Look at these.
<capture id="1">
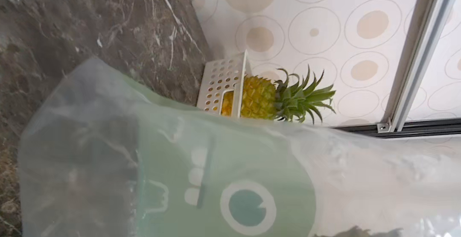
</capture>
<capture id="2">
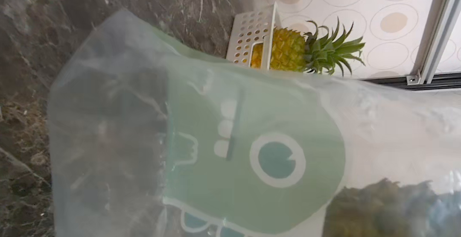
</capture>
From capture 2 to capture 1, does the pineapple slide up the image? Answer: No
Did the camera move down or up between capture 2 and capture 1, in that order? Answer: Up
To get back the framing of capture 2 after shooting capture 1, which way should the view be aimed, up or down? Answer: Down
